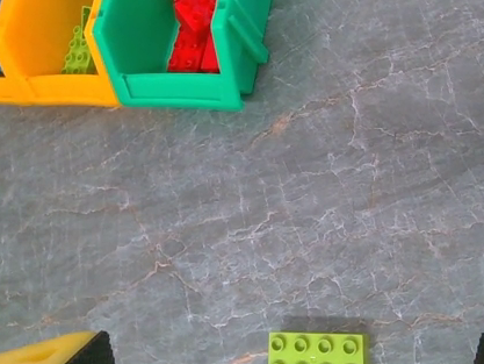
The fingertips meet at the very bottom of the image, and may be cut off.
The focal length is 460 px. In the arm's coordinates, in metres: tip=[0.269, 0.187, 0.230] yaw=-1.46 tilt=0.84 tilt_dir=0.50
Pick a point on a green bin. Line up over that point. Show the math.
Green bin: pixel (183, 86)
Spot straight below the gripper: (429, 334)
Offset right in the picture ≈ -0.165 m
Offset up in the picture ≈ 0.185 m
Picture right, in the arm's axes = (cos(yaw), sin(yaw)) = (cos(-1.46), sin(-1.46)) = (0.111, -0.994)
Picture up, in the arm's axes = (-sin(yaw), cos(yaw)) = (0.994, 0.111)
Move = offset right × picture right + offset up × picture up = -0.165 × (0.111, -0.994) + 0.185 × (0.994, 0.111) = (0.166, 0.185) m
New position = tip + move = (0.269, 0.187) + (0.166, 0.185) = (0.435, 0.372) m
Distance to move = √(0.166² + 0.185²) = 0.249 m
Lined up before the move (within 0.02 m)? 0.249 ≥ 0.02, so no
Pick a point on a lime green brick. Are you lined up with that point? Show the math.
Lime green brick: pixel (317, 359)
Spot straight below the gripper: (429, 334)
Offset right in the picture ≈ -0.068 m
Offset up in the picture ≈ -0.015 m
Picture right, in the arm's axes = (cos(yaw), sin(yaw)) = (cos(-1.46), sin(-1.46)) = (0.111, -0.994)
Picture up, in the arm's axes = (-sin(yaw), cos(yaw)) = (0.994, 0.111)
Move = offset right × picture right + offset up × picture up = -0.068 × (0.111, -0.994) + (-0.015) × (0.994, 0.111) = (-0.022, 0.066) m
New position = tip + move = (0.269, 0.187) + (-0.022, 0.066) = (0.247, 0.253) m
Distance to move = √((-0.022)² + 0.066²) = 0.070 m
Lined up (within 0.02 m)? 0.070 ≥ 0.02, so no
